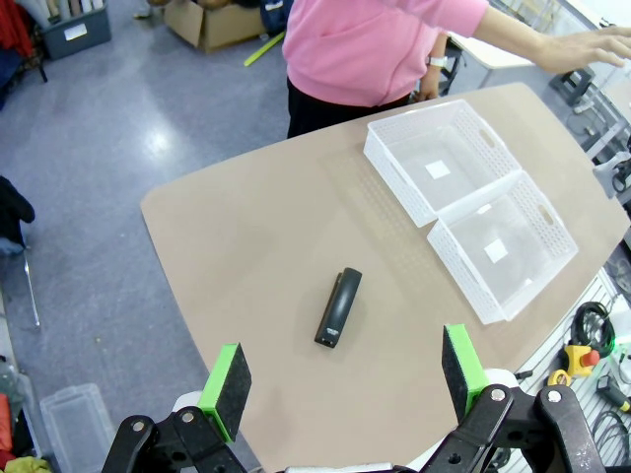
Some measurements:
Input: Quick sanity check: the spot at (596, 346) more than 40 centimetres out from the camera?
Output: Yes
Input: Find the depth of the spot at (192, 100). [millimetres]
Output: The spot at (192, 100) sits about 1881 millimetres away.
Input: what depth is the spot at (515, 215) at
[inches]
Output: Roughly 27.8 inches from the viewpoint.
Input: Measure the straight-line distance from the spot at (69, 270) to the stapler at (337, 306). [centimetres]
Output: About 140.3 centimetres.
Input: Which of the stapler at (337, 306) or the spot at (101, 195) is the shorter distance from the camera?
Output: The stapler at (337, 306), by the look of it.
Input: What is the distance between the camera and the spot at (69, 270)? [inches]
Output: Roughly 52.4 inches from the viewpoint.
